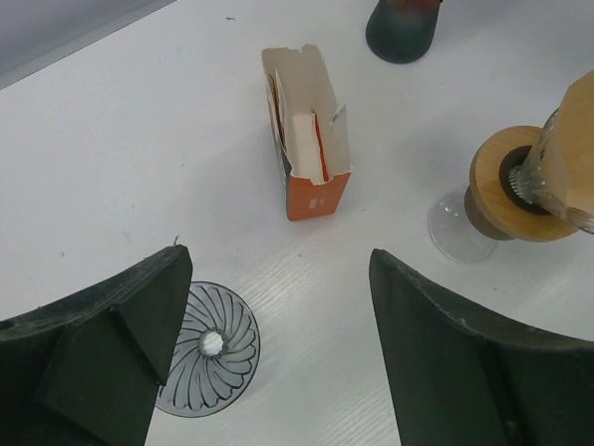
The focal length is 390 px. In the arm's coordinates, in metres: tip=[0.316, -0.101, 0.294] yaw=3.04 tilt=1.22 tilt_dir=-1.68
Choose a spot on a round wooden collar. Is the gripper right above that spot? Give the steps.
Round wooden collar: pixel (513, 222)
Spot straight below the gripper: (284, 310)
Error right in the picture ≈ 0.180 m
Error up in the picture ≈ 0.060 m
Picture right, in the arm's axes = (cos(yaw), sin(yaw)) = (cos(3.04), sin(3.04)) = (-0.995, 0.101)
Picture up, in the arm's axes = (-sin(yaw), cos(yaw)) = (-0.101, -0.995)
Move = error right × picture right + error up × picture up = 0.180 × (-0.995, 0.101) + 0.060 × (-0.101, -0.995) = (-0.185, -0.042) m
Target = tip + move = (0.316, -0.101) + (-0.185, -0.042) = (0.131, -0.143) m
Distance to move = √((-0.185)² + (-0.042)²) = 0.190 m
Lined up (within 0.02 m)? 0.190 ≥ 0.02, so no
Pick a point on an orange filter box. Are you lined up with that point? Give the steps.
Orange filter box: pixel (308, 117)
Spot straight below the gripper: (284, 310)
Error right in the picture ≈ 0.025 m
Error up in the picture ≈ 0.234 m
Picture right, in the arm's axes = (cos(yaw), sin(yaw)) = (cos(3.04), sin(3.04)) = (-0.995, 0.101)
Picture up, in the arm's axes = (-sin(yaw), cos(yaw)) = (-0.101, -0.995)
Move = error right × picture right + error up × picture up = 0.025 × (-0.995, 0.101) + 0.234 × (-0.101, -0.995) = (-0.049, -0.230) m
Target = tip + move = (0.316, -0.101) + (-0.049, -0.230) = (0.267, -0.331) m
Distance to move = √((-0.049)² + (-0.230)²) = 0.235 m
Lined up (within 0.02 m)? 0.235 ≥ 0.02, so no
